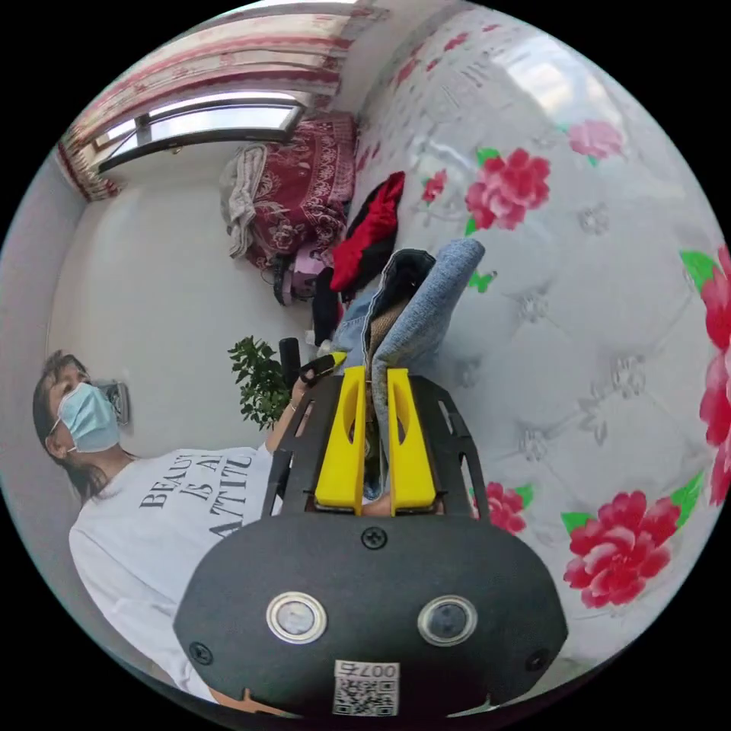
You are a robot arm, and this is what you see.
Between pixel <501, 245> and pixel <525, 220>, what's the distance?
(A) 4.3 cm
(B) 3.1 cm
A
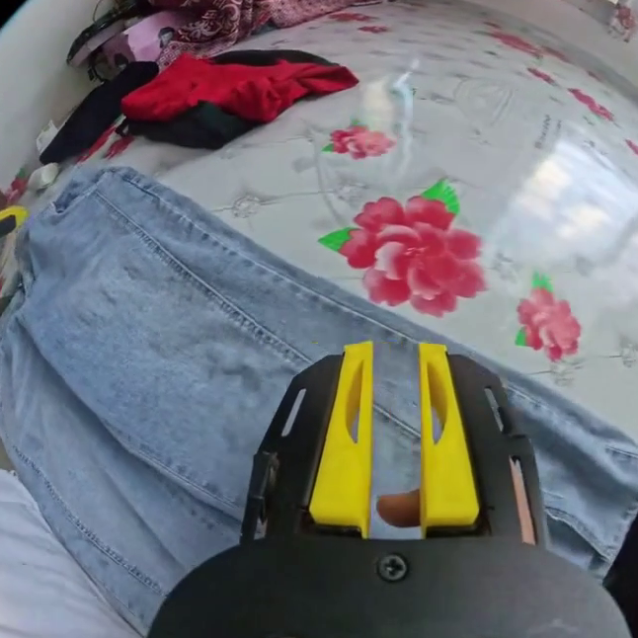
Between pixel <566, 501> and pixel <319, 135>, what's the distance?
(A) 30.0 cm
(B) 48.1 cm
B
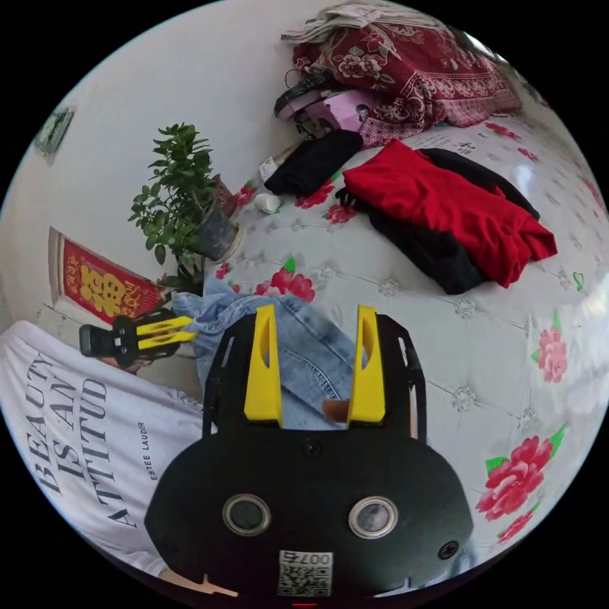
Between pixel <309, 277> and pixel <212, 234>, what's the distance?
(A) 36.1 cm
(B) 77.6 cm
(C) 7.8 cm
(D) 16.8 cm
A
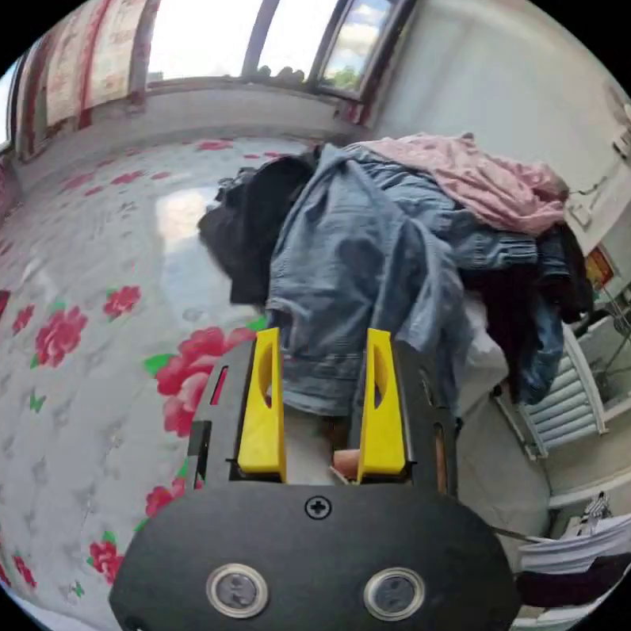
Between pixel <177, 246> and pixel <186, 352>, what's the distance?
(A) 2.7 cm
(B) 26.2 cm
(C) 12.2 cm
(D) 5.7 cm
B
